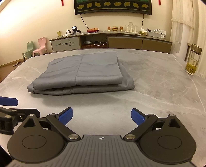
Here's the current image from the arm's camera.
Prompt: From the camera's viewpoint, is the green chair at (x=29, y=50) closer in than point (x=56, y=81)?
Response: No.

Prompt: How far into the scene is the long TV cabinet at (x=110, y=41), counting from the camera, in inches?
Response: Approximately 57.0in.

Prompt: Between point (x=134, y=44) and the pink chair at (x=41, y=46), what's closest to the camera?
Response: Point (x=134, y=44) is closest.

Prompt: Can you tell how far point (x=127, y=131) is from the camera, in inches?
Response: It's 7.0in away.

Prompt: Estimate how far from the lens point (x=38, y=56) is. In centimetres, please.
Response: I'd estimate 64.4cm.

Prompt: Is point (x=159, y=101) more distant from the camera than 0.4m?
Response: No.

